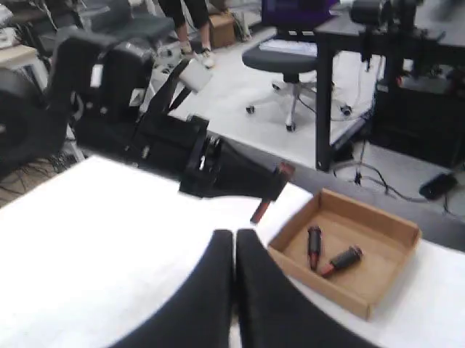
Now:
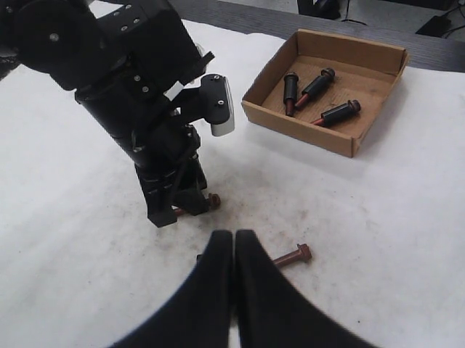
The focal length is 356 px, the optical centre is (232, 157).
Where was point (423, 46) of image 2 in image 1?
[432, 222]
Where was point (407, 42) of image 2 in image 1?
[419, 216]
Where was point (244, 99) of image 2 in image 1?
[270, 245]
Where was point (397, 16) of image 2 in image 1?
[406, 167]
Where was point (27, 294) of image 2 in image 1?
out of view
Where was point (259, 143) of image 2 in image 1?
hidden
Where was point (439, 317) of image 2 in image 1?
out of view
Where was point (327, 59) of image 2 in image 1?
[346, 217]
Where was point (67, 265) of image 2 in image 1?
out of view
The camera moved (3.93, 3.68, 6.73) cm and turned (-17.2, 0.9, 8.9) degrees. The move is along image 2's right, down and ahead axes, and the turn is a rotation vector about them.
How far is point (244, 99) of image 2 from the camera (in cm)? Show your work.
In image 1: (270, 245)
Lens distortion: small
Corrected for the turn = (270, 245) rotated by (17.2, -0.9, -8.9) degrees = (268, 130)
Parallax in y = 130 − 99 = 31 px
Pixels from centre = 130 − 157 = -27 px
Depth = (focal length × move down − pixels from centre × move ahead) / parallax = (356 × 3.68 − (-27) × 6.73) / 31 = (1310.08 − (-181.71)) / 31 = 1491.79 / 31 = 48.1 cm
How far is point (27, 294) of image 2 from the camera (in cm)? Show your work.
In image 1: out of view, so can't triangulate
Estimated depth ≈ 42.6 cm
